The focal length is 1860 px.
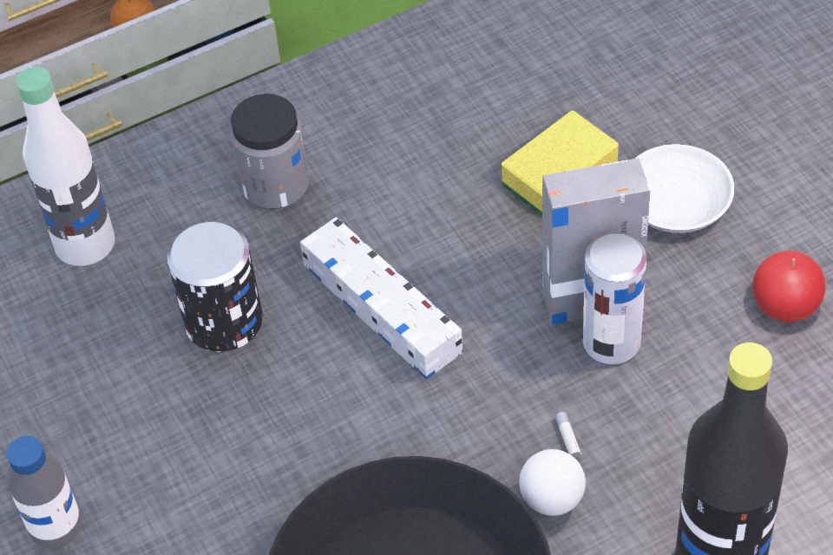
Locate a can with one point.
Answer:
[215,286]

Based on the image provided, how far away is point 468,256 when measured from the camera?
1.789 meters

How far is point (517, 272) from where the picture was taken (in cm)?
177.4

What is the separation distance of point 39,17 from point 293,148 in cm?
149.3

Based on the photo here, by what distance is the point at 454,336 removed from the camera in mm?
1690

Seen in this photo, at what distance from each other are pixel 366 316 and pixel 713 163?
14.74 inches

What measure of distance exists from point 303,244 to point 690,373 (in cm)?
38.1

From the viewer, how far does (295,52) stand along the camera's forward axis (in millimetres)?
3274

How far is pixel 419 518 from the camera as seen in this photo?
1.613 meters

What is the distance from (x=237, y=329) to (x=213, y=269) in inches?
3.15

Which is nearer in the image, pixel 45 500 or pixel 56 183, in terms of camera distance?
pixel 45 500

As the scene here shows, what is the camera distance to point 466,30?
6.475 feet

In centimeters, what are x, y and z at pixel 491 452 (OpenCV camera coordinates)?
(6.7, 15.5, 165.4)

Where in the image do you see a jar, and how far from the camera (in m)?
[269,151], 1.770 m

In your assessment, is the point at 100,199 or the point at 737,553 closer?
the point at 737,553

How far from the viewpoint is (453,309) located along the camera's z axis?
175.2 cm

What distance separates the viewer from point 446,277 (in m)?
1.776

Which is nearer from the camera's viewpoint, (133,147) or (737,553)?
(737,553)

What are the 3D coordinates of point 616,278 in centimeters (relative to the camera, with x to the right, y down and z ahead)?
(17.2, 0.1, 159.9)
